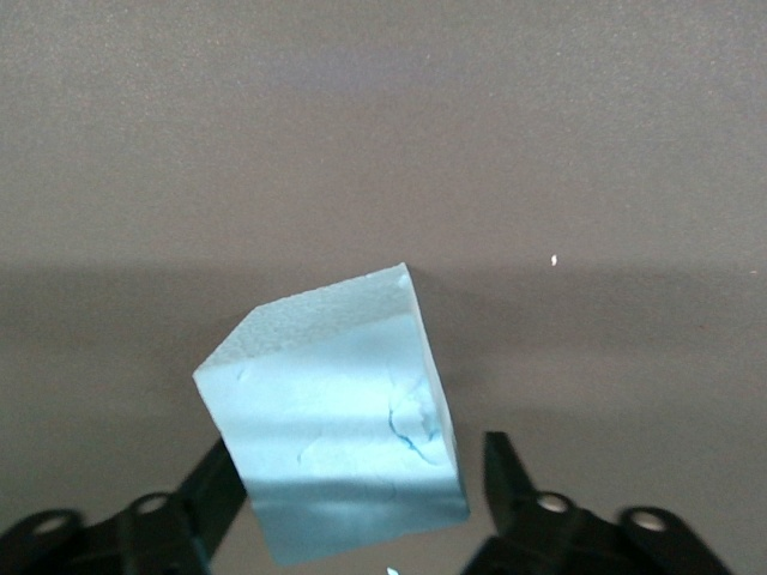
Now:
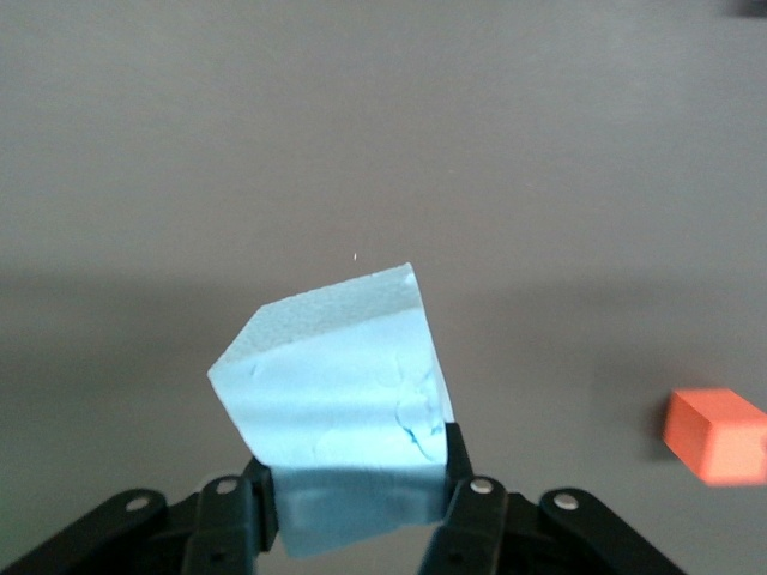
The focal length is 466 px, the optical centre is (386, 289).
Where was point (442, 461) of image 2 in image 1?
moved
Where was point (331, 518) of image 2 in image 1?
moved
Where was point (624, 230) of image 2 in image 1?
out of view
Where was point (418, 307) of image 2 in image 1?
moved
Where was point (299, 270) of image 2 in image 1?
[422, 286]
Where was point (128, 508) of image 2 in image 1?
on the gripper
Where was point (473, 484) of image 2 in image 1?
on the gripper
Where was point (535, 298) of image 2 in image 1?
out of view
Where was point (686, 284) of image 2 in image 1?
out of view
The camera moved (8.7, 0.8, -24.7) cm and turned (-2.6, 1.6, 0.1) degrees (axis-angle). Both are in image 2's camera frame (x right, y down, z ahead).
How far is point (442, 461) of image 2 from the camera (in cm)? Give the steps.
Same point in image 1: it moved, so can't triangulate
Estimated depth ≈ 12.1 cm
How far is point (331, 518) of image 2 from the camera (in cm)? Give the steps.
Same point in image 1: it moved, so can't triangulate
Estimated depth ≈ 12.4 cm
